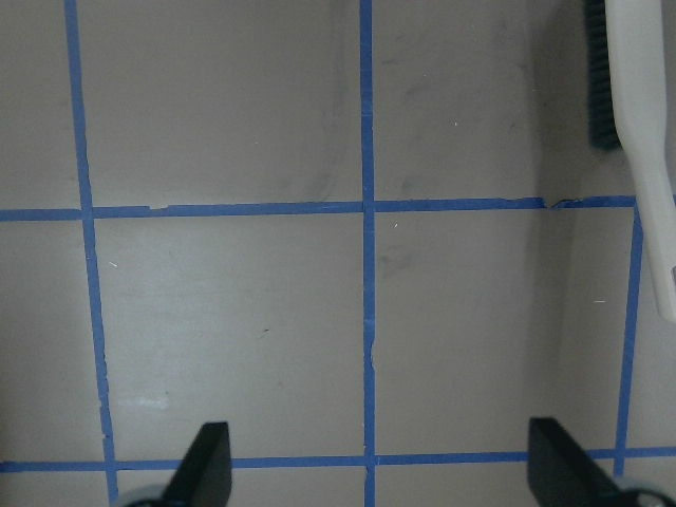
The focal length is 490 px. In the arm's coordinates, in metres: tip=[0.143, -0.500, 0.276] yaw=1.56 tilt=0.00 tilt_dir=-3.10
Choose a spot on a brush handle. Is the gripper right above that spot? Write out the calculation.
Brush handle: pixel (632, 20)
Where the gripper would land: (355, 290)
Gap right in the picture ≈ 0.203 m
Gap up in the picture ≈ 0.207 m
Picture right, in the arm's axes = (cos(yaw), sin(yaw)) = (cos(1.56), sin(1.56)) = (0.011, 1.000)
Picture up, in the arm's axes = (-sin(yaw), cos(yaw)) = (-1.000, 0.011)
Move = gap right × picture right + gap up × picture up = 0.203 × (0.011, 1.000) + 0.207 × (-1.000, 0.011) = (-0.205, 0.205) m
Goal = tip + move = (0.143, -0.500) + (-0.205, 0.205) = (-0.062, -0.295) m
Length of the move = √((-0.205)² + 0.205²) = 0.290 m
Lined up (within 0.02 m)? 0.290 ≥ 0.02, so no
